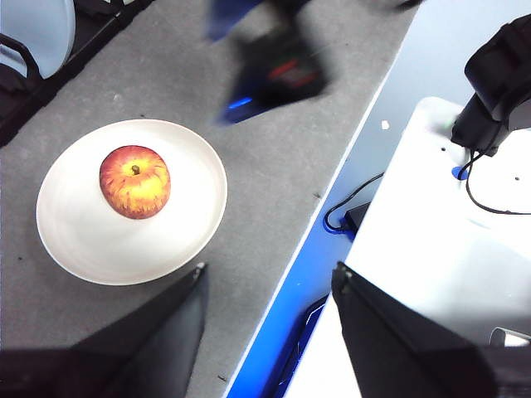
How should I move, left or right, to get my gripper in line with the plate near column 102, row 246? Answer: left
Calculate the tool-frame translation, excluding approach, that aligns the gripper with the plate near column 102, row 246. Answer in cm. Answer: left: 18.0 centimeters and down: 11.7 centimeters
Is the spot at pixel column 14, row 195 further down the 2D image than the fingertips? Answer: no
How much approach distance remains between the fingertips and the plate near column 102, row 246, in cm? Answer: 24.5 centimeters
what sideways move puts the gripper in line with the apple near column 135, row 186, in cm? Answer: left: 13.8 centimeters
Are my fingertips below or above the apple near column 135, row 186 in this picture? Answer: below
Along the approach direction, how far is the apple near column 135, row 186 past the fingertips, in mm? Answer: 249 millimeters
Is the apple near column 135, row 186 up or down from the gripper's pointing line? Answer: down
